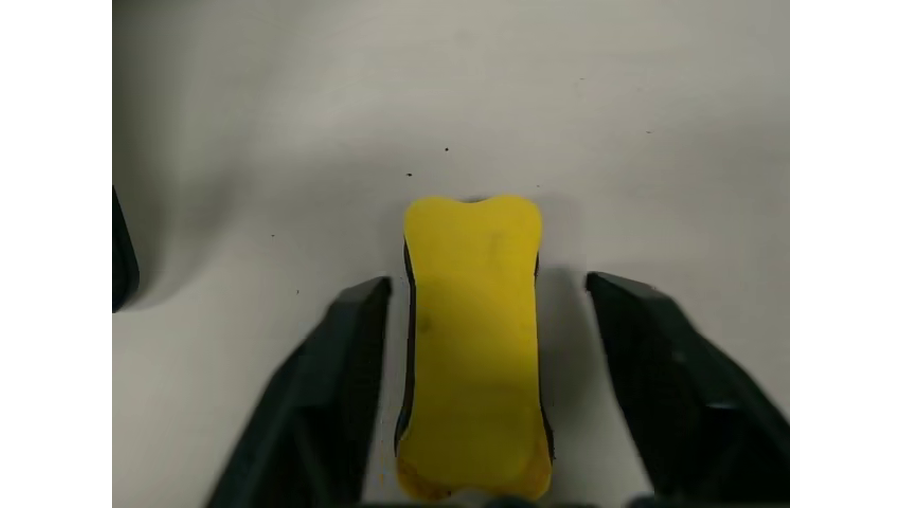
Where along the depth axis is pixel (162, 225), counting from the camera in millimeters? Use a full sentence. The camera depth at pixel (162, 225) is 121 millimetres.
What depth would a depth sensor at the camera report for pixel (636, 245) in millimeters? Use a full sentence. Pixel (636, 245) is at a depth of 116 millimetres.
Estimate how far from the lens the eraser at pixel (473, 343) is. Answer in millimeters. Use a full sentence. From where the picture was taken, the eraser at pixel (473, 343) is about 87 millimetres away.
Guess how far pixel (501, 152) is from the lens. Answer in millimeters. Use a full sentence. Pixel (501, 152) appears at a camera distance of 127 millimetres.
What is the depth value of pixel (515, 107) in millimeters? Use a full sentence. The camera sees pixel (515, 107) at a depth of 131 millimetres.
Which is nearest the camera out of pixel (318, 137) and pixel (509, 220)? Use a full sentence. Between pixel (318, 137) and pixel (509, 220), the one that comes first in depth is pixel (509, 220).
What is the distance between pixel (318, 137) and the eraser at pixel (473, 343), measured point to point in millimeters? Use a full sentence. The distance of pixel (318, 137) from the eraser at pixel (473, 343) is about 83 millimetres.
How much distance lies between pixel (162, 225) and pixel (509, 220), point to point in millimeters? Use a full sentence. Measured in 3D, the distance from pixel (162, 225) to pixel (509, 220) is 100 millimetres.
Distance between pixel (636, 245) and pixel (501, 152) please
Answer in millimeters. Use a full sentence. The Euclidean distance from pixel (636, 245) to pixel (501, 152) measures 47 millimetres.
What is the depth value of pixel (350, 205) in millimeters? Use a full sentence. The estimated depth of pixel (350, 205) from the camera is 123 millimetres.
